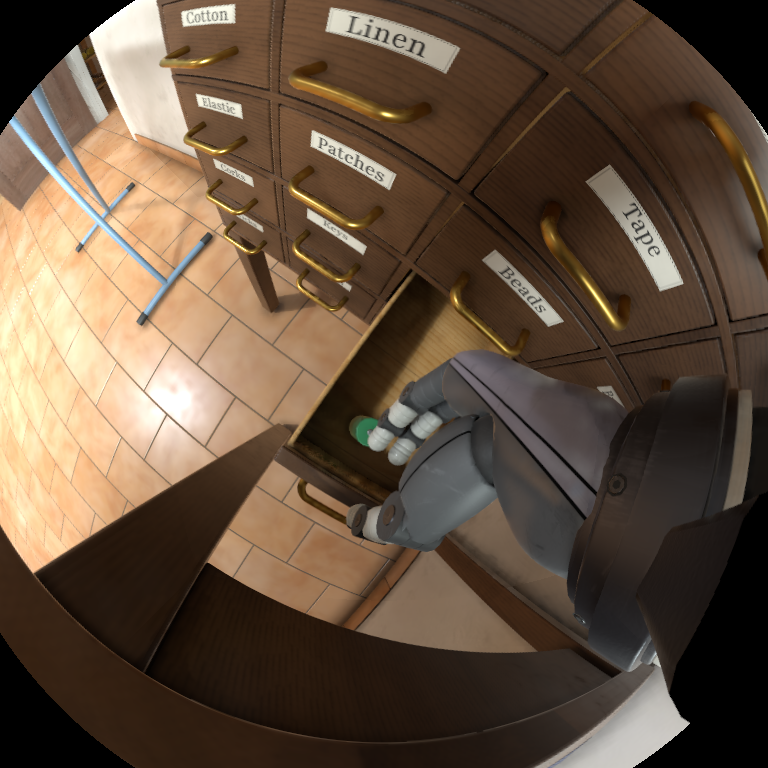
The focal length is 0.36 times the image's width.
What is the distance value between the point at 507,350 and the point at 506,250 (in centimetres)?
7.4

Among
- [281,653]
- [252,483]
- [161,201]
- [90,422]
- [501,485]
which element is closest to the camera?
[501,485]

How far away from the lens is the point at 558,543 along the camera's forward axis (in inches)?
1.62

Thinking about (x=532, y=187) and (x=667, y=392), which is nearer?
(x=667, y=392)

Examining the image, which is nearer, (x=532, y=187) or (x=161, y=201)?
(x=532, y=187)

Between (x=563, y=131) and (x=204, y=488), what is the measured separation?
0.994 feet

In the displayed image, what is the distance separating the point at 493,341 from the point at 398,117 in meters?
0.156

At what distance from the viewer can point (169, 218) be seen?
26.47 inches

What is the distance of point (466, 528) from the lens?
0.670m

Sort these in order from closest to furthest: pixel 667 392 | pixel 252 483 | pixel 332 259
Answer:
pixel 667 392 → pixel 252 483 → pixel 332 259

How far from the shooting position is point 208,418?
696 millimetres

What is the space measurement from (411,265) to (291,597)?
1.018m

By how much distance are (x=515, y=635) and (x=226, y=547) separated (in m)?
0.828

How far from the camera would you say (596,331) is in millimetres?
146

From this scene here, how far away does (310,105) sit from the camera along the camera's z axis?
0.344ft

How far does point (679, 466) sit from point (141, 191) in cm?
147.5

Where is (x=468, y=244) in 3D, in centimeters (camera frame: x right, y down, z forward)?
(5.6, -9.2, 16.0)

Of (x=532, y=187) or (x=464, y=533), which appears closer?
(x=532, y=187)

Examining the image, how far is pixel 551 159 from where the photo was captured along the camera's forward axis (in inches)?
3.03

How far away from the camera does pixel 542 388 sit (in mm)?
63

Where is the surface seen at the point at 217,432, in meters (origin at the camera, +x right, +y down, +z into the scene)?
(-0.489, 0.142, 0.700)

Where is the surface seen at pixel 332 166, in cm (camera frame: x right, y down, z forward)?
(-3.7, -15.6, 15.3)

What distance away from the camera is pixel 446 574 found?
60.0 cm
